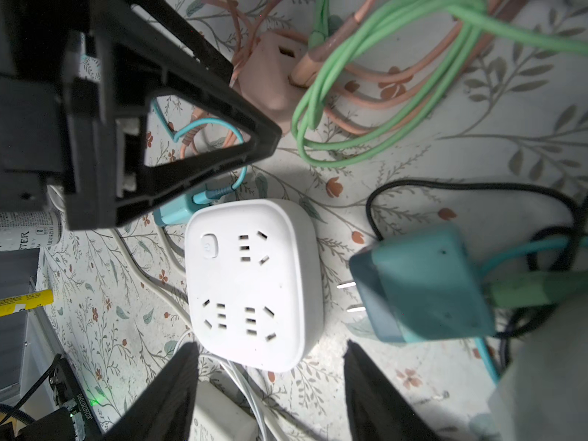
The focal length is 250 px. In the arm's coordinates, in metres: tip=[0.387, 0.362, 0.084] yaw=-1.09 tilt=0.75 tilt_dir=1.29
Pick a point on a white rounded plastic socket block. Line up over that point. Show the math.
White rounded plastic socket block: pixel (255, 290)
Spot straight below the gripper: (333, 303)
Offset right in the picture ≈ -0.038 m
Offset up in the picture ≈ 0.010 m
Picture right, in the arm's axes = (cos(yaw), sin(yaw)) = (cos(-1.09), sin(-1.09)) = (0.462, -0.887)
Picture up, in the arm's axes = (-sin(yaw), cos(yaw)) = (0.887, 0.462)
Move = offset right · picture right + offset up · picture up = -0.038 · (0.462, -0.887) + 0.010 · (0.887, 0.462) = (-0.009, 0.038) m
Goal = tip + move = (0.387, 0.362) + (-0.009, 0.038) = (0.378, 0.400) m
Distance to move = √((-0.009)² + 0.038²) = 0.039 m
Lined up to begin with (within 0.02 m)? 0.039 ≥ 0.02, so no
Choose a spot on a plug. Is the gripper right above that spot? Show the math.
Plug: pixel (267, 89)
Spot straight below the gripper: (333, 303)
Offset right in the picture ≈ -0.021 m
Offset up in the picture ≈ 0.116 m
Picture right, in the arm's axes = (cos(yaw), sin(yaw)) = (cos(-1.09), sin(-1.09)) = (0.462, -0.887)
Picture up, in the arm's axes = (-sin(yaw), cos(yaw)) = (0.887, 0.462)
Move = offset right · picture right + offset up · picture up = -0.021 · (0.462, -0.887) + 0.116 · (0.887, 0.462) = (0.093, 0.072) m
Goal = tip + move = (0.387, 0.362) + (0.093, 0.072) = (0.480, 0.434) m
Distance to move = √(0.093² + 0.072²) = 0.118 m
Lined up (within 0.02 m)? 0.118 ≥ 0.02, so no
